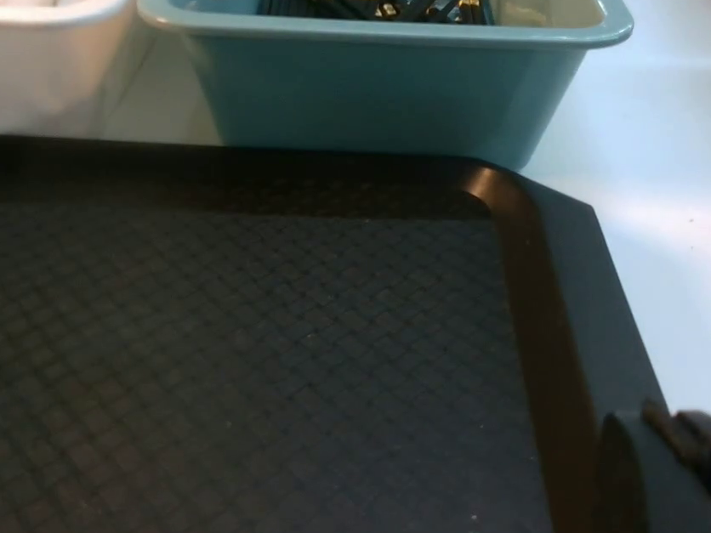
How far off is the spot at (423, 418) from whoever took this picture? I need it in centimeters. 29.1 cm.
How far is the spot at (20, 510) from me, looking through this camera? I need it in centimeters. 25.7 cm.
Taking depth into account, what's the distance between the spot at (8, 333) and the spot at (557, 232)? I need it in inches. 9.2 in.
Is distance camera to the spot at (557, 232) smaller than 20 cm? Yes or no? No.
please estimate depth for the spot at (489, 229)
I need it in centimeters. 38.3 cm.
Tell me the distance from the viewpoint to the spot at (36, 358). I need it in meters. 0.310 m.
